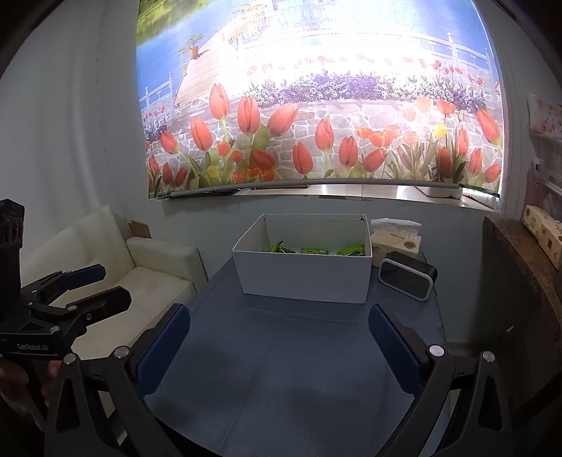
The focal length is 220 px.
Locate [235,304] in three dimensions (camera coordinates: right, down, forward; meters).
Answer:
(-0.095, 0.140, 0.471)

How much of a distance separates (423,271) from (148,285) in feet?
3.915

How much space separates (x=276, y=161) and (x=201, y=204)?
0.412 metres

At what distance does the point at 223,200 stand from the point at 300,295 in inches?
21.61

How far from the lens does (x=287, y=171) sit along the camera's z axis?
0.669 metres

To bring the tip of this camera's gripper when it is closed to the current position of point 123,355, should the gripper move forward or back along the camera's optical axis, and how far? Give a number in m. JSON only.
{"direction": "back", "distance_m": 0.070}

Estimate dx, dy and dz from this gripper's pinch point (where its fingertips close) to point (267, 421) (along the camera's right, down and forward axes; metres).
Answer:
(-0.015, 0.221, 0.105)

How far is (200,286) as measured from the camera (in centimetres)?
108.2

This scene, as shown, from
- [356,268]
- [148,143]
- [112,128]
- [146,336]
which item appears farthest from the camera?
[112,128]

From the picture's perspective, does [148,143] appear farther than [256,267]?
Yes

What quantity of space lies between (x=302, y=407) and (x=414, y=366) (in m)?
0.274

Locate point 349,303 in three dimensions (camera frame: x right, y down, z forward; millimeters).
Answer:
(154, 127, 430)

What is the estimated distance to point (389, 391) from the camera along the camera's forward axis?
0.241 metres

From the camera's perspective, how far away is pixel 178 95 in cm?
62.1

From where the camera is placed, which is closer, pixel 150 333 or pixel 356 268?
pixel 150 333

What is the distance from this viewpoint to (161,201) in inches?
39.39

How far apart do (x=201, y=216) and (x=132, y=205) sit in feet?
2.037

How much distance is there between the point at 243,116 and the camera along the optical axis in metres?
0.609

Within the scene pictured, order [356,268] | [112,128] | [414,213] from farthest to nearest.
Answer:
[112,128], [414,213], [356,268]

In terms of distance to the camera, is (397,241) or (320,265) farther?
(397,241)

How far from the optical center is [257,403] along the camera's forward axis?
0.865 feet

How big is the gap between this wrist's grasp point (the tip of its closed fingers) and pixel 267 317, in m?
0.320

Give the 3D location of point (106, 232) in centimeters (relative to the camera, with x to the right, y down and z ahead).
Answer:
(-104.7, -6.9, 101.9)

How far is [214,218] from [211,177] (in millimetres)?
204

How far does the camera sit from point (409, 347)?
0.066 meters

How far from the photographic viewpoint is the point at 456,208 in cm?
51.2

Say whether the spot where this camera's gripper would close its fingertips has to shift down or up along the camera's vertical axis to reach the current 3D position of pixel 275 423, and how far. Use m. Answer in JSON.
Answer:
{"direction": "down", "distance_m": 0.222}
